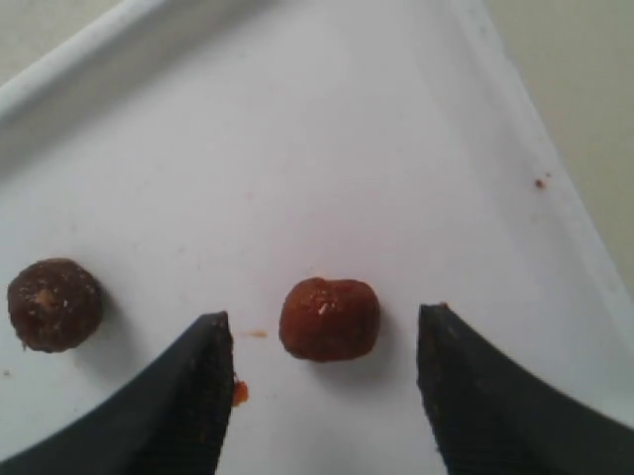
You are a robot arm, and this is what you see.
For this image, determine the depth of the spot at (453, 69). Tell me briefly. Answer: That's 13.2 cm.
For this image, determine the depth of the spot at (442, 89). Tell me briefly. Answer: That's 13.3 cm.
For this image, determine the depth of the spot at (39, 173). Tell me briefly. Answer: That's 14.9 cm.
